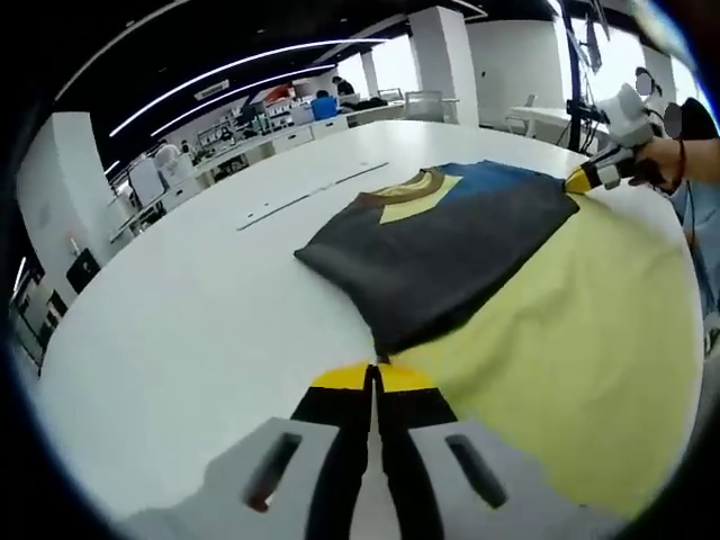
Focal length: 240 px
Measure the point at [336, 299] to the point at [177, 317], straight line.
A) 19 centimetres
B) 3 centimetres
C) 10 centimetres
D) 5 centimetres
A)
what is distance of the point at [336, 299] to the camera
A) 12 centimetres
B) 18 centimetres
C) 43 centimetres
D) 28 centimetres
B)
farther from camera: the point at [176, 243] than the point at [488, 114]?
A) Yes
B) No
B)
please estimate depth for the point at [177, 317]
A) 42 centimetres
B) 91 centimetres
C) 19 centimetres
C)
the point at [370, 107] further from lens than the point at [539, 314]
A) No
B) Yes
B)
